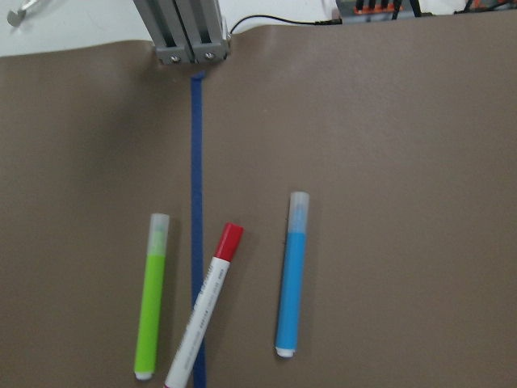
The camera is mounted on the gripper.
| breadth of the blue pen | 0.016 metres |
| the blue pen long side | 0.134 metres |
